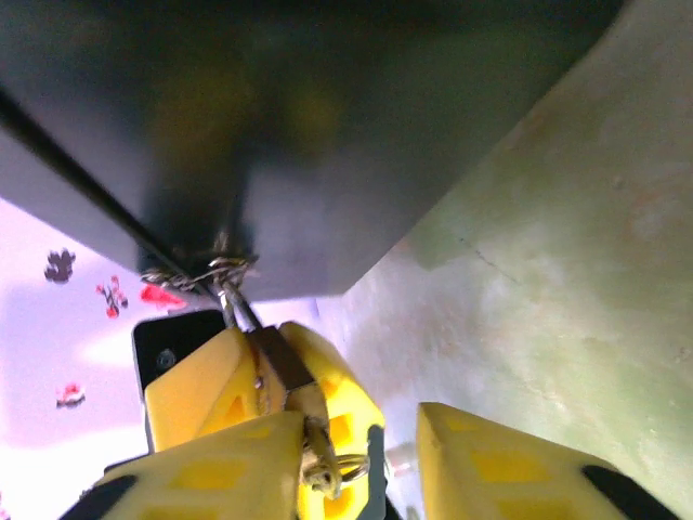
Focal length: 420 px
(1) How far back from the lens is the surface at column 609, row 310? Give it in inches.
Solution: 3.8
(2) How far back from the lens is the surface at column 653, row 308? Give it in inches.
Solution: 3.3
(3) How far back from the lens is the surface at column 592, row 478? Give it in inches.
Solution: 2.4
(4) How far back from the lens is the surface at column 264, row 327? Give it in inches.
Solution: 4.2
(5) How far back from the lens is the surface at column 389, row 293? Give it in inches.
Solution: 10.5
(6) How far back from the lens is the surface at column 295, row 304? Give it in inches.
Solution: 29.5
